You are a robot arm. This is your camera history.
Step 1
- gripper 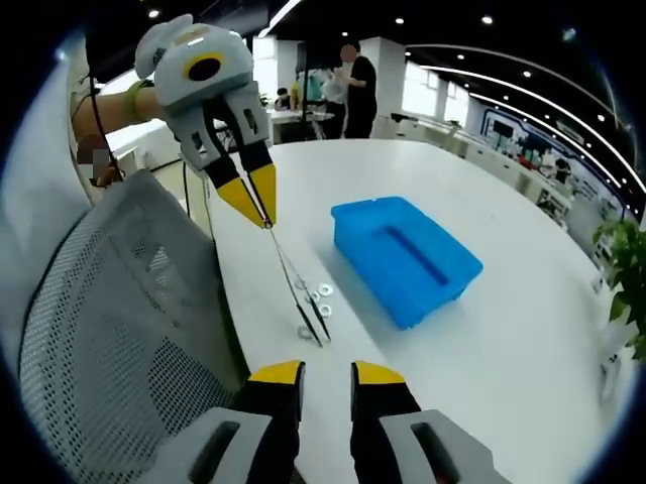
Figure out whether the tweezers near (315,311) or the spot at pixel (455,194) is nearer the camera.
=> tweezers near (315,311)
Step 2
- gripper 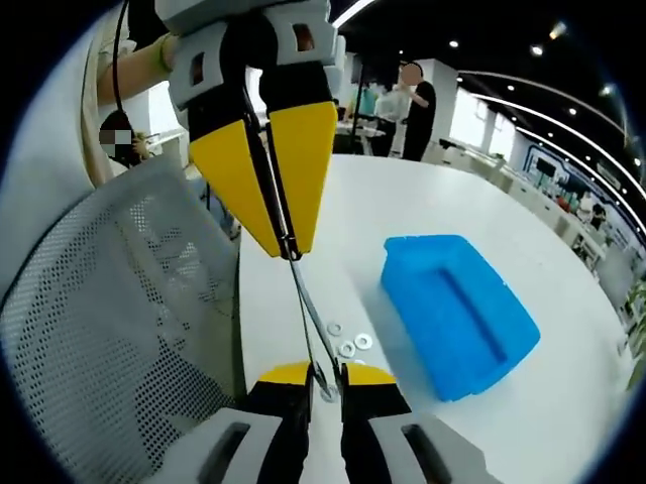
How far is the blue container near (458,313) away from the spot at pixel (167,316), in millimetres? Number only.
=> 292
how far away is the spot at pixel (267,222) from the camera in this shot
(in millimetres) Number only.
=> 61
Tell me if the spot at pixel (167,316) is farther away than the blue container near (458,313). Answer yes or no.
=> No.
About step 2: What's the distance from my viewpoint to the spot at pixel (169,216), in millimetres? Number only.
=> 163
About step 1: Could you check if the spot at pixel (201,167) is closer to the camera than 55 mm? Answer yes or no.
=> No.
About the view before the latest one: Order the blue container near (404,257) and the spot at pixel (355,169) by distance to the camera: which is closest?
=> blue container near (404,257)
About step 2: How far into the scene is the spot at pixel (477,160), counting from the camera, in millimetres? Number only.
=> 2095
